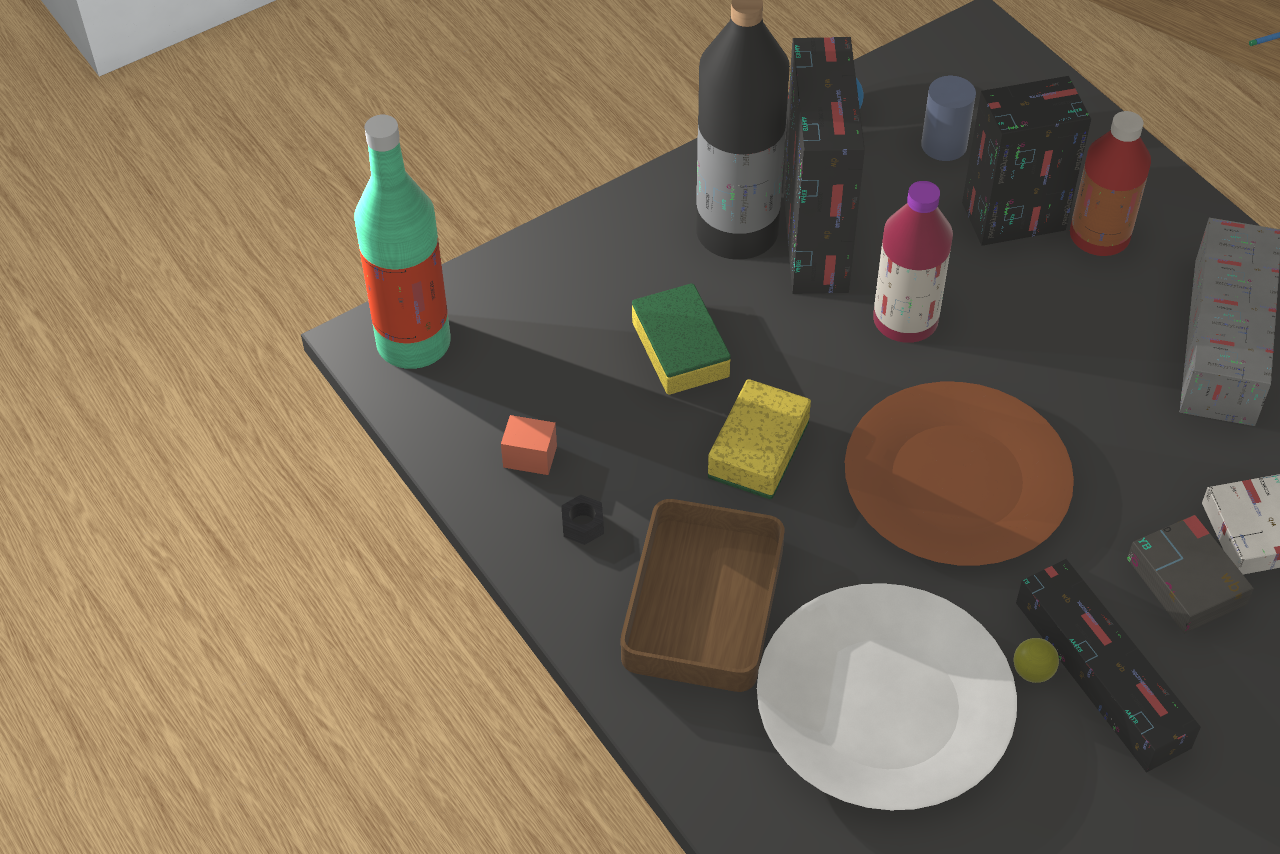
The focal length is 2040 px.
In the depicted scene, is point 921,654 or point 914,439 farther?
point 914,439

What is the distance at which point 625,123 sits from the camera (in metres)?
3.257

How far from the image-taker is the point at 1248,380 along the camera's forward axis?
195.7cm

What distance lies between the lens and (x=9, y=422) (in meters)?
2.902

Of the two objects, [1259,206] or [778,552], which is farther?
[1259,206]

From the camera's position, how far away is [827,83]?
200.5 centimetres

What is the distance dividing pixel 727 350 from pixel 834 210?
17.4 cm

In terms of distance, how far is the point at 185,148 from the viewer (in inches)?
127.22

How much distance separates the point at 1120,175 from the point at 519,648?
1041 mm

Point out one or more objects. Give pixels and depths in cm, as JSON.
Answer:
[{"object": "sponge", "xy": [759, 439], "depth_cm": 195.5}]

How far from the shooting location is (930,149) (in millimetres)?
2227

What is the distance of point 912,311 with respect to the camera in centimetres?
203.6

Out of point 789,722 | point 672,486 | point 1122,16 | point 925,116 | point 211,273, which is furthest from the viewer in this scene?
point 1122,16

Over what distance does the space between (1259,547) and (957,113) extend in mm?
579

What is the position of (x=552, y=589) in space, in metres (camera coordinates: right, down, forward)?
(-0.081, 0.151, 1.898)

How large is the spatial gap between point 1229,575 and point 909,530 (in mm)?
293

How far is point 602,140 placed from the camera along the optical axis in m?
3.235

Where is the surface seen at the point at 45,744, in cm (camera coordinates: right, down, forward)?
(-75.4, 40.2, 258.9)
